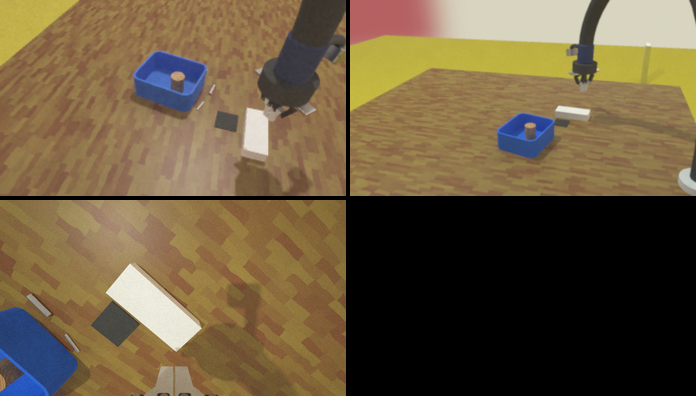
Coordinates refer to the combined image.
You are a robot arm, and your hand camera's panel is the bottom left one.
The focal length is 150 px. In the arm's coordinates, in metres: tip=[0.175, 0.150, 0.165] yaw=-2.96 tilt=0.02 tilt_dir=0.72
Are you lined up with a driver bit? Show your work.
Driver bit: pixel (71, 342)
Where the gripper would land: (174, 327)
Error right in the picture ≈ -0.142 m
Error up in the picture ≈ -0.034 m
Picture right, in the arm's axes = (cos(yaw), sin(yaw)) = (cos(-2.96), sin(-2.96)) = (-0.984, -0.181)
Picture up, in the arm's axes = (-sin(yaw), cos(yaw)) = (0.181, -0.984)
Move = error right · picture right + error up · picture up = -0.142 · (-0.984, -0.181) + (-0.034) · (0.181, -0.984) = (0.134, 0.059) m
New position = tip + move = (0.175, 0.150) + (0.134, 0.059) = (0.309, 0.209) m
Length of the move = √(0.134² + 0.059²) = 0.146 m
Lined up (within 0.02 m)? 0.146 ≥ 0.02, so no
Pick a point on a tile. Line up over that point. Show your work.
Tile: pixel (115, 324)
Where the gripper would land: (174, 327)
Error right in the picture ≈ -0.080 m
Error up in the picture ≈ -0.005 m
Picture right, in the arm's axes = (cos(yaw), sin(yaw)) = (cos(-2.96), sin(-2.96)) = (-0.984, -0.181)
Picture up, in the arm's axes = (-sin(yaw), cos(yaw)) = (0.181, -0.984)
Move = error right · picture right + error up · picture up = -0.080 · (-0.984, -0.181) + (-0.005) · (0.181, -0.984) = (0.078, 0.019) m
New position = tip + move = (0.175, 0.150) + (0.078, 0.019) = (0.253, 0.169) m
Length of the move = √(0.078² + 0.019²) = 0.080 m
Lined up before the move (within 0.02 m)? 0.080 ≥ 0.02, so no
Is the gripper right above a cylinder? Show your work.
Cylinder: pixel (8, 373)
Where the gripper would land: (174, 327)
Error right in the picture ≈ -0.199 m
Error up in the picture ≈ -0.053 m
Picture right, in the arm's axes = (cos(yaw), sin(yaw)) = (cos(-2.96), sin(-2.96)) = (-0.984, -0.181)
Picture up, in the arm's axes = (-sin(yaw), cos(yaw)) = (0.181, -0.984)
Move = error right · picture right + error up · picture up = -0.199 · (-0.984, -0.181) + (-0.053) · (0.181, -0.984) = (0.186, 0.088) m
New position = tip + move = (0.175, 0.150) + (0.186, 0.088) = (0.361, 0.238) m
Length of the move = √(0.186² + 0.088²) = 0.206 m
Lined up (within 0.02 m)? 0.206 ≥ 0.02, so no
